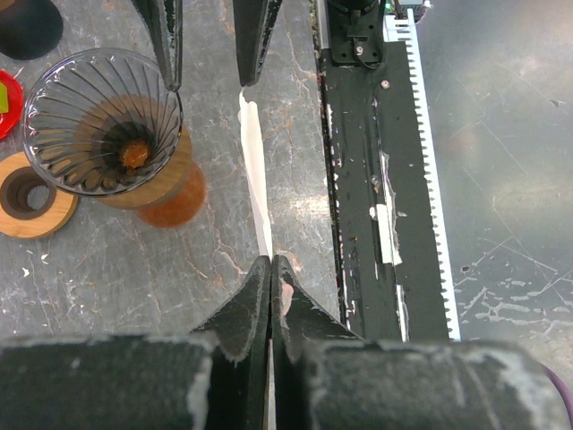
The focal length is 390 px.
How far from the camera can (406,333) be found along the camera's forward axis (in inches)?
17.13

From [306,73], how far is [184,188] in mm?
215

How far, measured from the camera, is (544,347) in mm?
443

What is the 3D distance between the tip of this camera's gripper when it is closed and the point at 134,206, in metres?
0.198

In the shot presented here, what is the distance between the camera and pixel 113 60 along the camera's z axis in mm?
275

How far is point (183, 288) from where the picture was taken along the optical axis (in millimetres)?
433

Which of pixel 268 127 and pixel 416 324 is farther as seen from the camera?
pixel 268 127

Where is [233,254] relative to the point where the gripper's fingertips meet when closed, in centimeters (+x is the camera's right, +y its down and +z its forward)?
(-5.6, 2.7, 29.5)

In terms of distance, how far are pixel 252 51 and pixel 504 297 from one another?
1.368ft

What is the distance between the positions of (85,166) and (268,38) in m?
0.183

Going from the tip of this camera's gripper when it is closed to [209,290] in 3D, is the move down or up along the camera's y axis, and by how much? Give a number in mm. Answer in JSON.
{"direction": "down", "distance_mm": 66}

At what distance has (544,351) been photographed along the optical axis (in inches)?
17.43

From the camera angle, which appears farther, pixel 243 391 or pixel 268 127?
pixel 268 127

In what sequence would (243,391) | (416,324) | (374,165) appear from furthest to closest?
(374,165), (416,324), (243,391)

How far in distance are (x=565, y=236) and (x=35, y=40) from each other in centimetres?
68.1

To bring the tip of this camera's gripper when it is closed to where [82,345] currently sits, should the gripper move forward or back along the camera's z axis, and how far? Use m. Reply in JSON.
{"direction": "back", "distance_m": 0.116}

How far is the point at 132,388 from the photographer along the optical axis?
0.031 meters

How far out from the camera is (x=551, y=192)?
1.578 feet

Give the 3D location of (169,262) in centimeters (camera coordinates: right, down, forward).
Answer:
(-13.3, 5.4, 43.7)

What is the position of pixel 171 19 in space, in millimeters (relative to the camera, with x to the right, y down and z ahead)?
(-47, -80, 157)

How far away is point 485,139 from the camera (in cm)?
49.0

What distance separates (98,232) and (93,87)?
0.204 metres

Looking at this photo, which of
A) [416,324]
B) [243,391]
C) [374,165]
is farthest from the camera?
[374,165]

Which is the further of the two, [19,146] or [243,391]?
[19,146]

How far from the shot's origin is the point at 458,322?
0.444 metres

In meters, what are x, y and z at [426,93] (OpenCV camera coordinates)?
(0.179, -0.155, 0.499)

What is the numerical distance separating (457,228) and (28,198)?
0.505 metres
